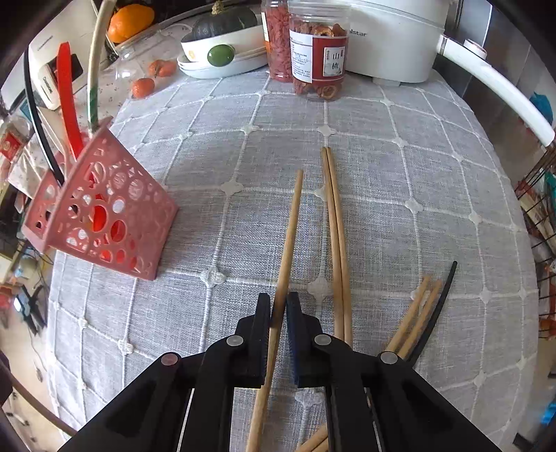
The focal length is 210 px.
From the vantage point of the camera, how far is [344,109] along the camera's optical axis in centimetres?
18.3

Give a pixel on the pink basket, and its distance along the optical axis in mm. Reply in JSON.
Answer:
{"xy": [111, 216], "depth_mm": 95}

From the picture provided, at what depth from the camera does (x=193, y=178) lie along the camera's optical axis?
0.17 metres

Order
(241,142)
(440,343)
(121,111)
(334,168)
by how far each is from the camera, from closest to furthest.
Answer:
(440,343)
(334,168)
(241,142)
(121,111)

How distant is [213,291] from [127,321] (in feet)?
0.28

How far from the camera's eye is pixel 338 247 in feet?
0.44

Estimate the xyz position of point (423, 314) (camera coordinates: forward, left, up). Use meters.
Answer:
(0.113, -0.096, -0.046)

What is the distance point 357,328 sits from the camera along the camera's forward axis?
0.12 metres

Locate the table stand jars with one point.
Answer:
(318, 52)

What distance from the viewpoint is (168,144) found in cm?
18.9

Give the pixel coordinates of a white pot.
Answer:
[393,38]

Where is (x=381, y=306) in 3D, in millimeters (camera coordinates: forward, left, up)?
(122, -65, -39)

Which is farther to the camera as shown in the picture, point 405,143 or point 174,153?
point 174,153

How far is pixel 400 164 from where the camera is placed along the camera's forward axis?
0.15 metres

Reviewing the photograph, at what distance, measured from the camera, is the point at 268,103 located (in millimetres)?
195

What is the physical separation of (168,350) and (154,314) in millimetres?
29

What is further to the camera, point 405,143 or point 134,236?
point 405,143

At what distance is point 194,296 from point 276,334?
0.204 feet

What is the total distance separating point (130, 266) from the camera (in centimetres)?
11.6

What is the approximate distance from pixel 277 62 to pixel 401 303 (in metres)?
0.28
